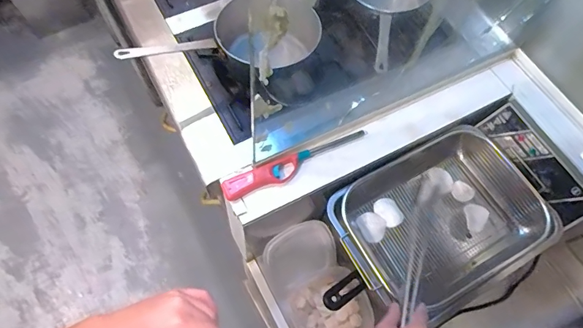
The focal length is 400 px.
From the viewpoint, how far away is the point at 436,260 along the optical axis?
0.70m

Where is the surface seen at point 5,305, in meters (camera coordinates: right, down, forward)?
(-1.026, 0.508, 1.434)

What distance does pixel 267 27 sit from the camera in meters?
0.40

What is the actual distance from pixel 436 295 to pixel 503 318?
293mm

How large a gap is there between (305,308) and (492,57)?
64.3 cm

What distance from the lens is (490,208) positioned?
76.0cm

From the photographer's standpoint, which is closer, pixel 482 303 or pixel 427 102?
pixel 427 102

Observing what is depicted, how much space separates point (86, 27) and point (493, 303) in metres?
1.99

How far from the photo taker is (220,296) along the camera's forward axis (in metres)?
1.25

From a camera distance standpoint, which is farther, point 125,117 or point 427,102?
point 125,117

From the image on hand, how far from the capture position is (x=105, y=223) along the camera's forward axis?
1542 millimetres

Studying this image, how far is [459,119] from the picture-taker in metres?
0.77

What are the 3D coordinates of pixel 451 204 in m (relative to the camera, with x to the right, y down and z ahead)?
(0.305, 0.076, 0.763)

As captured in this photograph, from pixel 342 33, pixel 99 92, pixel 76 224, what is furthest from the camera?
pixel 99 92

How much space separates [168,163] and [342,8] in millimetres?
1002

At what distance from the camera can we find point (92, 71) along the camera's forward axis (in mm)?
1927

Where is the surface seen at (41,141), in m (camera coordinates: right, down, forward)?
(-1.065, -0.095, 1.707)

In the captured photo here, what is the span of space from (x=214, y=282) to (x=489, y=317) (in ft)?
2.63

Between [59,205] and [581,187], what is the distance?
1.70m

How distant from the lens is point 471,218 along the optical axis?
29.27 inches

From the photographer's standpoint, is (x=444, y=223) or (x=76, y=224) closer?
(x=444, y=223)

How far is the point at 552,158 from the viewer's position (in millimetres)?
748

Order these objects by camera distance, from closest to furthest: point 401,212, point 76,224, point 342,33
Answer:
point 401,212 → point 342,33 → point 76,224
